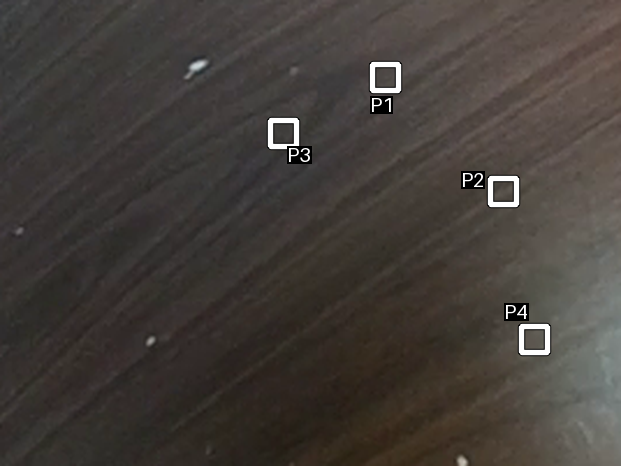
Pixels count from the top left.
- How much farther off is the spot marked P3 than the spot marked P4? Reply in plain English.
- 7.0 centimeters farther.
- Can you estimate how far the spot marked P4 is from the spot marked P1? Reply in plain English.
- I'd say 14.1 centimeters.
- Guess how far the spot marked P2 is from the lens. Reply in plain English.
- That's 32.2 centimeters.
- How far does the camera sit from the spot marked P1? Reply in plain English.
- It's roughly 36.0 centimeters from the lens.
